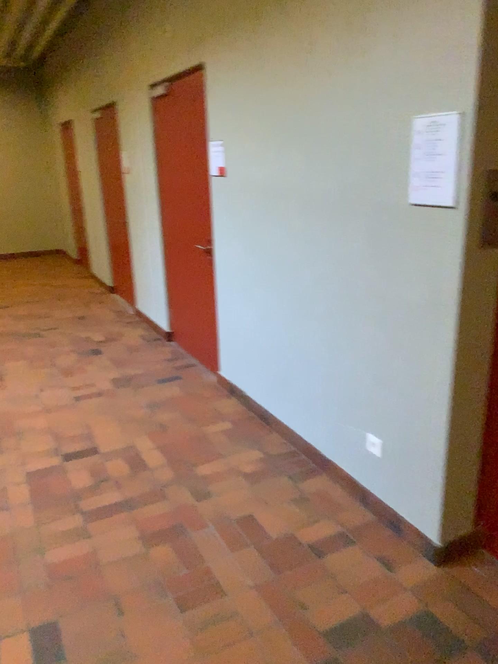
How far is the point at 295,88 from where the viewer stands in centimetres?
264

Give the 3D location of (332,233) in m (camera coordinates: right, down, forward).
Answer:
(0.39, -0.42, 2.54)

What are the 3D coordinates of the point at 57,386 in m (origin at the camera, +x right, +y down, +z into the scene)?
(-1.41, 0.46, 4.08)

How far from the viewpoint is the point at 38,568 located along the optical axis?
7.42 feet

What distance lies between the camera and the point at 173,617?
78.8 inches

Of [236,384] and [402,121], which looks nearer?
[402,121]

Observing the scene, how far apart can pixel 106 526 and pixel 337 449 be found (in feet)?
3.88

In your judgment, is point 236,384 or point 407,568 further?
point 236,384

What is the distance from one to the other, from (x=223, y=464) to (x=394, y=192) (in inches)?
66.4

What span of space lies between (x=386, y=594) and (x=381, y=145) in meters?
1.71

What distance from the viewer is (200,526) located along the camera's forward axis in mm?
2486

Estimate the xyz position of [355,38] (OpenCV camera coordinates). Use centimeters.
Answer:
(41, -109, 211)

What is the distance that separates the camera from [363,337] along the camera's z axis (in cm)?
243

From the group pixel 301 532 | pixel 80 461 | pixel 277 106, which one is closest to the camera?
pixel 301 532

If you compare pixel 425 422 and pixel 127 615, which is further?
pixel 425 422

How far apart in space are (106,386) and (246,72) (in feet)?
7.70

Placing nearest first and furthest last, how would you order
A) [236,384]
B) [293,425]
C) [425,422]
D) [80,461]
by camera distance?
[425,422] < [80,461] < [293,425] < [236,384]

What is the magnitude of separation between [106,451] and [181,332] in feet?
4.84

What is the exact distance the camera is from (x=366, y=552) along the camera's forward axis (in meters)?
2.30

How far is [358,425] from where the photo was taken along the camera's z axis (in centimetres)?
260

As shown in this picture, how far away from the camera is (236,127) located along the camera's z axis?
10.7 ft

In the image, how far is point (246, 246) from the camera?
133 inches

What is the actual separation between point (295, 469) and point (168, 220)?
7.49ft
